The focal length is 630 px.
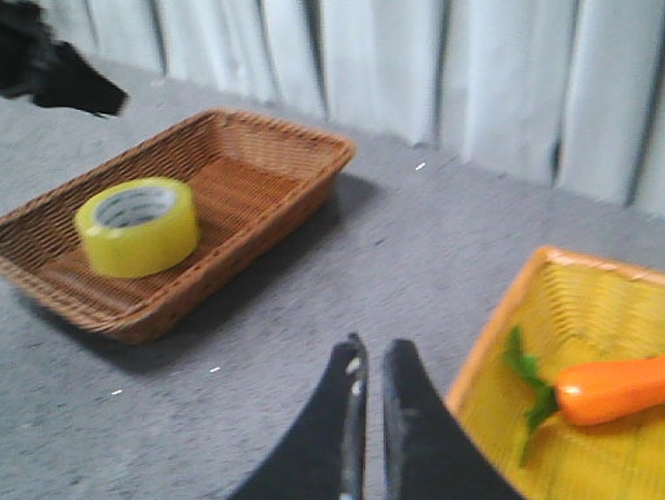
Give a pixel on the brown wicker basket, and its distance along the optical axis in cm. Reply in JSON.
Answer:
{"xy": [261, 176], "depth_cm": 75.7}

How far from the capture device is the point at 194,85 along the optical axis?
102.0cm

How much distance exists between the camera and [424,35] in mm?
706

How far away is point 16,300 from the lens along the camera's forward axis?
0.64m

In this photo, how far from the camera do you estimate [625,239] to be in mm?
617

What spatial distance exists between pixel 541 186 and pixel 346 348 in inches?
25.34

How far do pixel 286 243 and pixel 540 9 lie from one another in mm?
343

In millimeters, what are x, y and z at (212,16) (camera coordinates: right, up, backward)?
(-171, 334, -901)

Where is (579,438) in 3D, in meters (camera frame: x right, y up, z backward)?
(0.172, -0.131, -0.442)

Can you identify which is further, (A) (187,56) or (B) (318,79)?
(A) (187,56)

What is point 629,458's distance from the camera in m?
0.43

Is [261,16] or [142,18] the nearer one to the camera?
[261,16]

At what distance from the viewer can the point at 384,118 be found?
0.81 meters

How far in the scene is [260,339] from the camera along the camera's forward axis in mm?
561

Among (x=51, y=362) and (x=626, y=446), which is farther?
(x=51, y=362)

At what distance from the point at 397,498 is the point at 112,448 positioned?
1.533ft

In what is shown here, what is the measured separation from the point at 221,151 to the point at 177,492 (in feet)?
1.48

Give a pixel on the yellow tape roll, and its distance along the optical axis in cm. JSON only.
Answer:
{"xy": [137, 229], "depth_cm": 60.5}

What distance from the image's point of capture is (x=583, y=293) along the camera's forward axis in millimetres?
505
